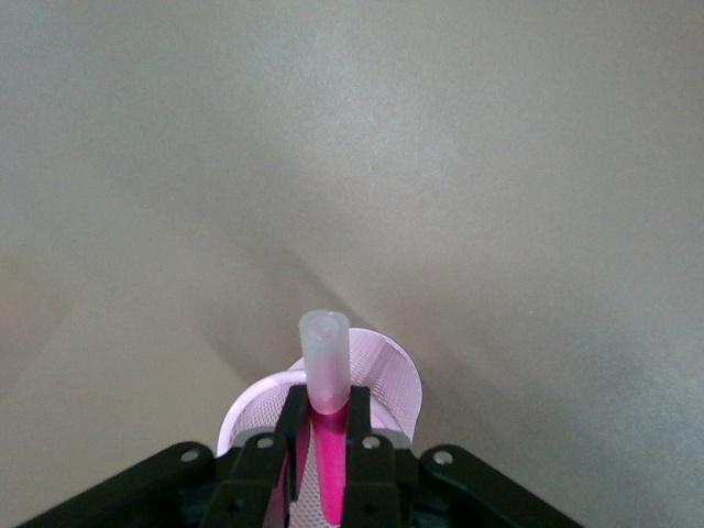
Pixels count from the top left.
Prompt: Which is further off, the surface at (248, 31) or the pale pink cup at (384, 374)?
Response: the surface at (248, 31)

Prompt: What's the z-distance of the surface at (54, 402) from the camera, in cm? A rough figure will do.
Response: 33 centimeters

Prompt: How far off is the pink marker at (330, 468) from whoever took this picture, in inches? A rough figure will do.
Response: 6 inches

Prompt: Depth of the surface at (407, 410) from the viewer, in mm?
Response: 239 millimeters

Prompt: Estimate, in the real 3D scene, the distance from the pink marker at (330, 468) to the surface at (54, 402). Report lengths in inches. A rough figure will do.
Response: 11 inches

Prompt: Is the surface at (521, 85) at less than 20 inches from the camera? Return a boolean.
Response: true

